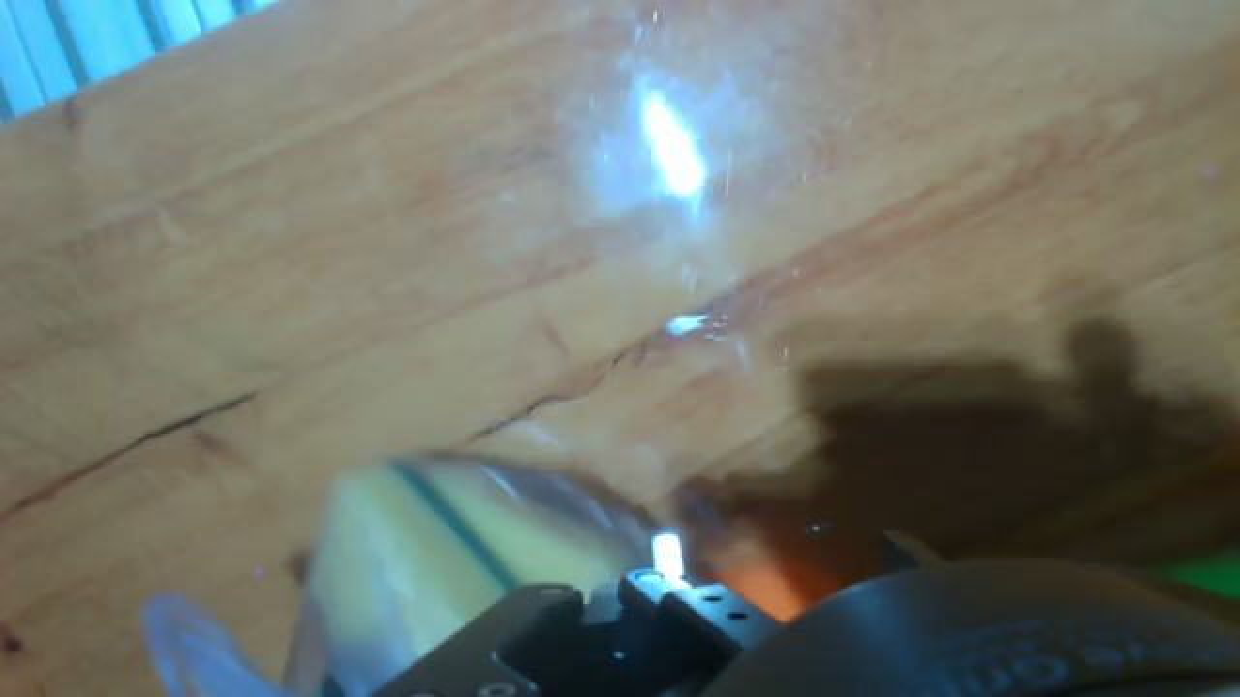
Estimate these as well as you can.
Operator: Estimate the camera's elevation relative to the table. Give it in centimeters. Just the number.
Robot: 41
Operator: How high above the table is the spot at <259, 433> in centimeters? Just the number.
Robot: 0
